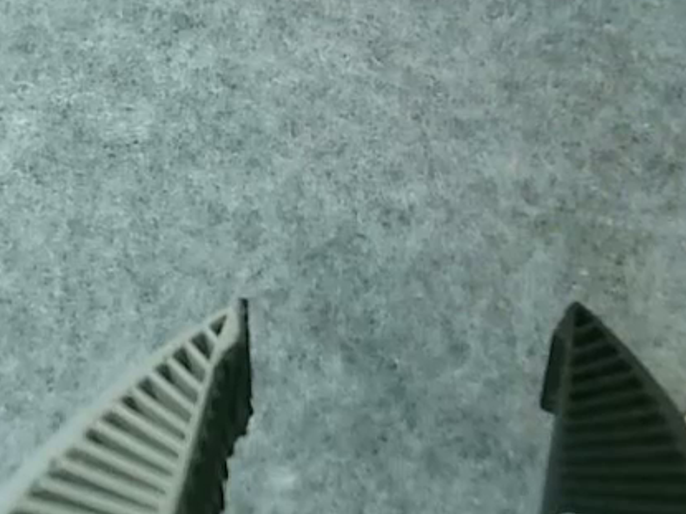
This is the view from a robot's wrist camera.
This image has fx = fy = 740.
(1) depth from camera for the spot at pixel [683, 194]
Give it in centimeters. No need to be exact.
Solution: ~19 centimeters
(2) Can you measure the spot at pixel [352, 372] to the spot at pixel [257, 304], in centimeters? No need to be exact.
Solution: ~3 centimeters
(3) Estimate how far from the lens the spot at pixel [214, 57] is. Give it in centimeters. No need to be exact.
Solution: ~19 centimeters
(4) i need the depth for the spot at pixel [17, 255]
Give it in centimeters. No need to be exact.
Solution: ~18 centimeters
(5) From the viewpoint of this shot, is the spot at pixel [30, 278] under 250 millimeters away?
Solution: Yes
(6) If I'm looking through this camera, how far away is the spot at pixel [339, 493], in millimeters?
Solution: ~175 millimeters
